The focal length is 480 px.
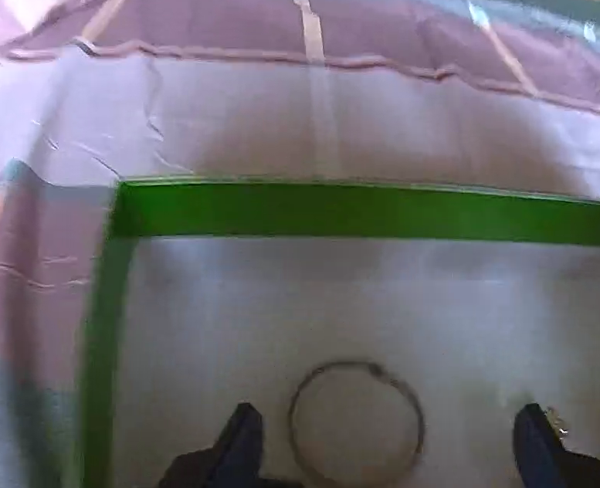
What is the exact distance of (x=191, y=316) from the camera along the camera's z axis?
0.21 metres

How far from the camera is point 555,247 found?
21.5 cm

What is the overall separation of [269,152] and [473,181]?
0.13 metres

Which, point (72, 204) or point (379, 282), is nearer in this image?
point (379, 282)

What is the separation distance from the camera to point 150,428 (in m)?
0.18

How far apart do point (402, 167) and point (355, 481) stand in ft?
0.64

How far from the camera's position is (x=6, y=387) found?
0.589ft

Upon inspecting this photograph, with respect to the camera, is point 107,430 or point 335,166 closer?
point 107,430

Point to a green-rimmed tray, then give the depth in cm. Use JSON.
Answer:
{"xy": [387, 205], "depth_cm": 18.8}

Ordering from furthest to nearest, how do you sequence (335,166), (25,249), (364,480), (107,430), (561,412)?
(335,166)
(25,249)
(561,412)
(364,480)
(107,430)

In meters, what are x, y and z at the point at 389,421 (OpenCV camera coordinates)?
(0.038, 0.077, 0.193)

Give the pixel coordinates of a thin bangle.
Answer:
(357,434)

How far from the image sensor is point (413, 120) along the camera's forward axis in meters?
0.33

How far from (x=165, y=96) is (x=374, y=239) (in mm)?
202

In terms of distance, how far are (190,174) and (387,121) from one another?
0.464ft

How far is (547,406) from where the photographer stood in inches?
7.89

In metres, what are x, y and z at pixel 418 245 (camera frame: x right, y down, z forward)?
(0.053, 0.001, 0.210)

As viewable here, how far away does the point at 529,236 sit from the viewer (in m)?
0.21

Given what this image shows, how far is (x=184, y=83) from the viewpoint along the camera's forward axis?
13.03 inches
